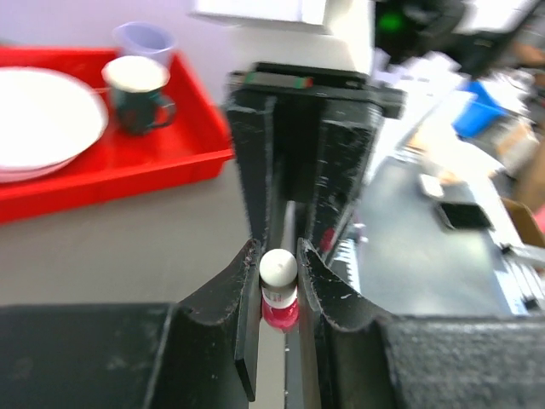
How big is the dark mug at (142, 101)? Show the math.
True size ≈ 11.8 cm
Edges: (130, 56), (150, 129)
Apparent size = √((150 − 130)² + (129 − 56)²) = 76 px
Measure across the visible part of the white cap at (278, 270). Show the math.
True size ≈ 1.4 cm
Edges: (278, 249), (278, 286)
Apparent size = 286 − 249 = 37 px
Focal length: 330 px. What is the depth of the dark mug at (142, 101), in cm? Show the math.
Depth = focal length × true size / apparent size = 330 × 11.8 / 76 = 51.2 cm
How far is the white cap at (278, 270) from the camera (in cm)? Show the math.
Depth = focal length × true size / apparent size = 330 × 1.4 / 37 = 12.5 cm
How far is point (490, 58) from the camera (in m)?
0.41
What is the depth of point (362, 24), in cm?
12.6
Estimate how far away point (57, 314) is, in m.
0.03
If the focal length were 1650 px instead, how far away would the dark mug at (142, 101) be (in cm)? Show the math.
Depth = focal length × true size / apparent size = 1650 × 11.8 / 76 = 256.2 cm
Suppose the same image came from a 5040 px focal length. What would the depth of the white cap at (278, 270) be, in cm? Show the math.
Depth = focal length × true size / apparent size = 5040 × 1.4 / 37 = 190.7 cm
